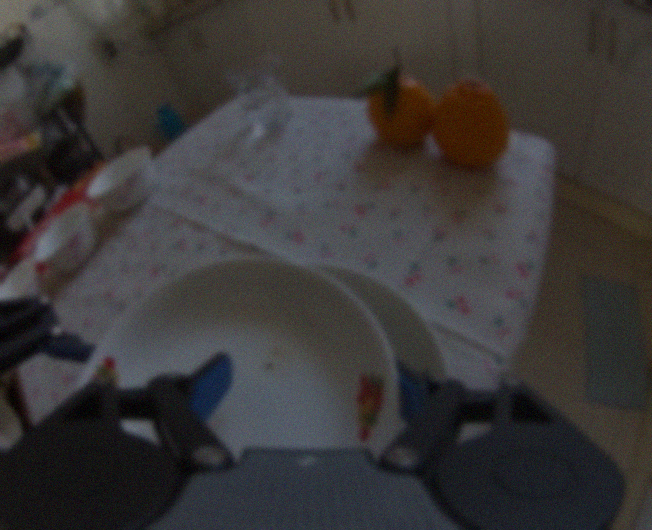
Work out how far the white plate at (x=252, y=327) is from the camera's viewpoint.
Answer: about 168 mm
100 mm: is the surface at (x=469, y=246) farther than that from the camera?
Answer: yes
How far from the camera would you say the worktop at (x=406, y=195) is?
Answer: about 300 mm
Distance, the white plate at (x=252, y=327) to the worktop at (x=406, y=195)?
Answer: about 201 mm
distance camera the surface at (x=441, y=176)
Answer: about 309 mm
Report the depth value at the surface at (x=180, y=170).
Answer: about 434 mm
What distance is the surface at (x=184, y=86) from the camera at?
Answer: about 1655 mm
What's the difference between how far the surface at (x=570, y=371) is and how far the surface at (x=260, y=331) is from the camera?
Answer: about 448 mm
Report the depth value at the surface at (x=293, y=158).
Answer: about 378 mm
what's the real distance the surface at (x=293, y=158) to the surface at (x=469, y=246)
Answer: about 232 mm
